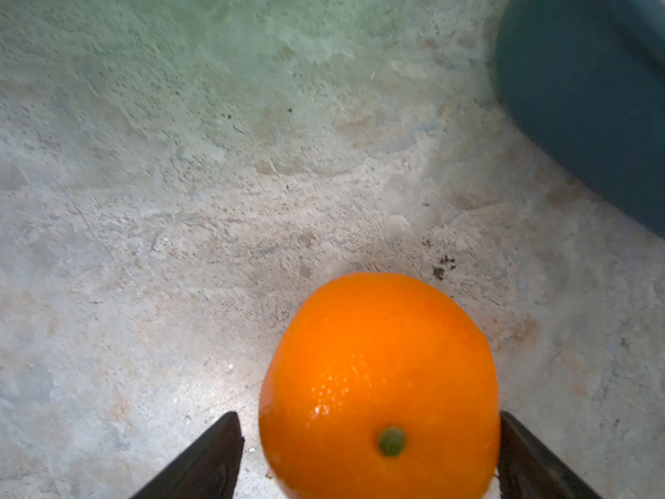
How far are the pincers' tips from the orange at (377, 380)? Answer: 3.6 cm
